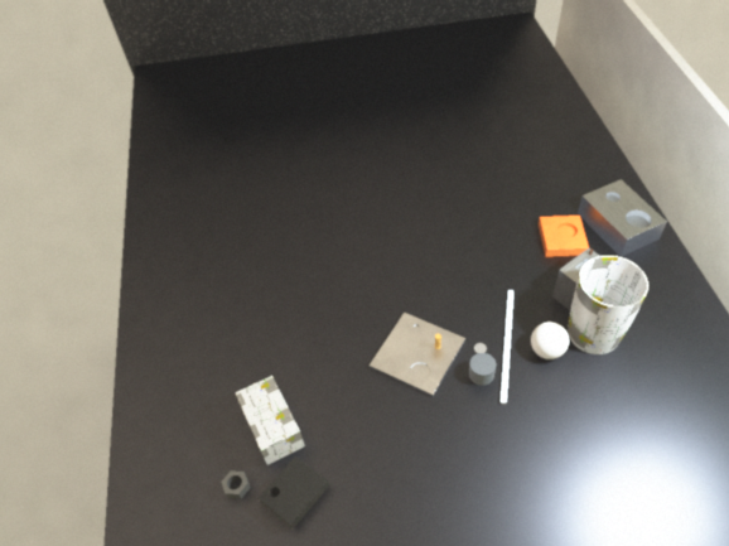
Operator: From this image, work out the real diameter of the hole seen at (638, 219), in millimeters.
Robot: 44
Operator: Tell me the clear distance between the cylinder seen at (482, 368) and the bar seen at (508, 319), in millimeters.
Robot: 13
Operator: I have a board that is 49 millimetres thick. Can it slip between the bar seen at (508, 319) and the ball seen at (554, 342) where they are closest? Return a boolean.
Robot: false
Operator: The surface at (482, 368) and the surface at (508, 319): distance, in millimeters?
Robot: 123
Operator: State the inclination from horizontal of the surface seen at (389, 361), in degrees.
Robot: 0
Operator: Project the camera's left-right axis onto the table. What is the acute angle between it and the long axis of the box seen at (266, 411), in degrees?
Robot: 63
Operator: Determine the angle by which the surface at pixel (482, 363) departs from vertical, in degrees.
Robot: 90
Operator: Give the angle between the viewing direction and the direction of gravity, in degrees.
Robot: 40
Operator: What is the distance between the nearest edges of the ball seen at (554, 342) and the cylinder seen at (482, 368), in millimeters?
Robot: 67
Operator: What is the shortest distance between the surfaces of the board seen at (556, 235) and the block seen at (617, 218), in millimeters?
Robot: 14
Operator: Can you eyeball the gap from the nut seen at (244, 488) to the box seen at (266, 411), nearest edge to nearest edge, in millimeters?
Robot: 33
